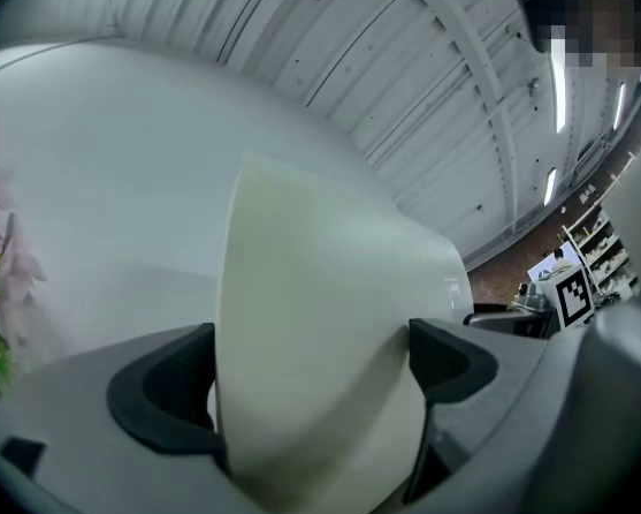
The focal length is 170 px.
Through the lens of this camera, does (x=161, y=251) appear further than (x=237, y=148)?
No

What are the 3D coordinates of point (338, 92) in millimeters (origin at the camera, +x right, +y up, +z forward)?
(143, 1220, 973)

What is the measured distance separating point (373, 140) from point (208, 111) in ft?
4.80

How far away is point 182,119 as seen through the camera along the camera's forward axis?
263mm

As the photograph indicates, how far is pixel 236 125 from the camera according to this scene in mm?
374

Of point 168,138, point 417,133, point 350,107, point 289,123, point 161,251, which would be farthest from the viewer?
point 417,133

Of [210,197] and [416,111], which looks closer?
[210,197]

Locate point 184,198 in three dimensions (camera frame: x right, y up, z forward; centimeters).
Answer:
(-20.1, 8.2, 20.8)

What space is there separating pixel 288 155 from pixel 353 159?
0.52 metres

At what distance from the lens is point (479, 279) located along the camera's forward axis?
367.5 cm

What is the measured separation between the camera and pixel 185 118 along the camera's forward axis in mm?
271

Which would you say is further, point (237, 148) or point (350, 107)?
point (350, 107)

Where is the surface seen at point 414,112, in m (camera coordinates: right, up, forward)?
(0.847, 1.261, 1.126)

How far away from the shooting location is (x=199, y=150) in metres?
0.26

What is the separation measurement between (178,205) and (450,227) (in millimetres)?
3797

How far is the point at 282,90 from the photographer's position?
90.1 cm

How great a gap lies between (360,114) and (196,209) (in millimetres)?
1524

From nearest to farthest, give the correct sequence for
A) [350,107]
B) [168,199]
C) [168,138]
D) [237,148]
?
[168,199] < [168,138] < [237,148] < [350,107]

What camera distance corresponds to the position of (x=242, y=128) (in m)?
0.38

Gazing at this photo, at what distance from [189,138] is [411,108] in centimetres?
170.8

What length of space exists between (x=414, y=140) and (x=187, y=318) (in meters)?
2.02

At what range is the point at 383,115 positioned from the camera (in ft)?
3.80

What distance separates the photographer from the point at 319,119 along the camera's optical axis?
96.8cm
